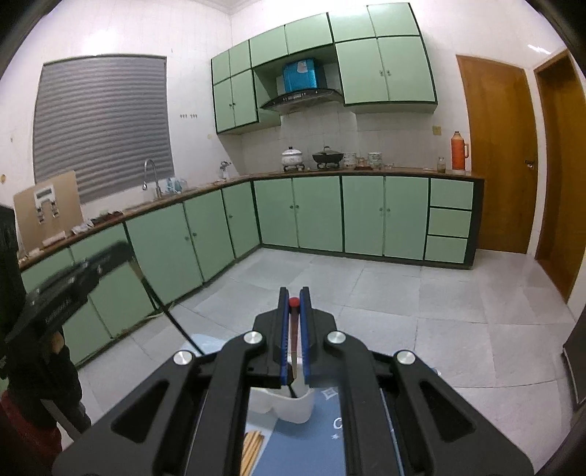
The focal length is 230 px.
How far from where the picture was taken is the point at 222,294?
5.498 feet

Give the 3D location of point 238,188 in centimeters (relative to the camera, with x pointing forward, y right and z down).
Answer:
(210.0, -53.2, -49.6)

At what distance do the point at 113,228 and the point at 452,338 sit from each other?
2.137 meters

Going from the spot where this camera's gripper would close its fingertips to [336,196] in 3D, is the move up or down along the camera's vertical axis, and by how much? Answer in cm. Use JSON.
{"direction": "up", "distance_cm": 41.1}

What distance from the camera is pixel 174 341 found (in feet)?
3.852

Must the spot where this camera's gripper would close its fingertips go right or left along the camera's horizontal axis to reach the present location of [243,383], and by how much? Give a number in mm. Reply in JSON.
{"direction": "left", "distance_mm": 18}

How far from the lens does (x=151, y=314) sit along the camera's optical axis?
136.3 cm

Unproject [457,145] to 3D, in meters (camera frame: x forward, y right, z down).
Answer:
(1.319, 1.301, -0.748)

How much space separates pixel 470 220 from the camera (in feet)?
4.432

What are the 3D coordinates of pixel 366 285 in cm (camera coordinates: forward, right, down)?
(158.2, 53.5, 34.0)

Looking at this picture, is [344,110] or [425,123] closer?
[425,123]

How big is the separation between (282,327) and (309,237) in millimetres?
2076

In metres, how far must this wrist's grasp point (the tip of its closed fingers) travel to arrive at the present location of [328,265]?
1.851

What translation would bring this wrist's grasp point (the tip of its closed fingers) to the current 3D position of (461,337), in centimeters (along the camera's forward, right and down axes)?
(78.4, 94.3, 51.6)

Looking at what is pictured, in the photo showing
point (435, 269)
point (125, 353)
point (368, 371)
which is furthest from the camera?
point (435, 269)

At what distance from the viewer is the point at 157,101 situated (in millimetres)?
1619

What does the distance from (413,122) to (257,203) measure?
1.810 m

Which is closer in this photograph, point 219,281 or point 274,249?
point 219,281

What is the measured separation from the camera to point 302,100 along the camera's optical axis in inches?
71.77

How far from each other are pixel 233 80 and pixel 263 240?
1.881 metres

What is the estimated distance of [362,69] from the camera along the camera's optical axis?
139.1cm

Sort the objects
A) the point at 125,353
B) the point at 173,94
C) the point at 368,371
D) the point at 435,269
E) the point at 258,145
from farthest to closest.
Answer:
the point at 258,145 > the point at 173,94 > the point at 435,269 > the point at 125,353 > the point at 368,371

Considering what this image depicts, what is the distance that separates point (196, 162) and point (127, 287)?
1554mm

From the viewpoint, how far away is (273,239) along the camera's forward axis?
7.834 ft

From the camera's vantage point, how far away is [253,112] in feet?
6.704

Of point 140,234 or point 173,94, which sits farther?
point 173,94

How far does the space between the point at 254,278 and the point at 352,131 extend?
1.729 meters
